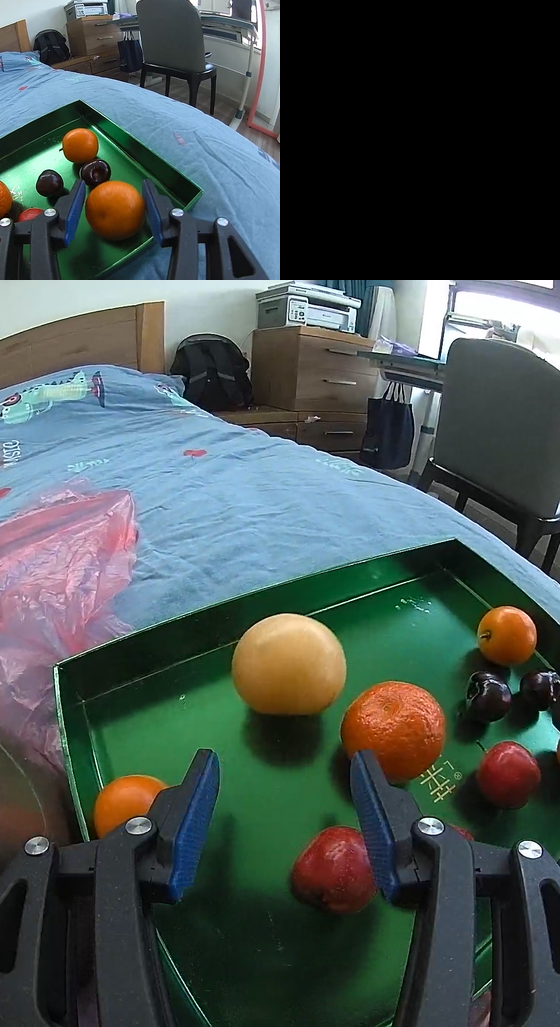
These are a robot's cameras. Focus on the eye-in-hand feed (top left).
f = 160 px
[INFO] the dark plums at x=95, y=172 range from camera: 13.6 centimetres
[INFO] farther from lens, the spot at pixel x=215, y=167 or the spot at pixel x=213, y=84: The spot at pixel x=213, y=84
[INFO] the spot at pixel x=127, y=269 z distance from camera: 8.7 centimetres
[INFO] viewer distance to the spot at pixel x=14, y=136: 17.8 centimetres
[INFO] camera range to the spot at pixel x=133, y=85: 38.4 centimetres
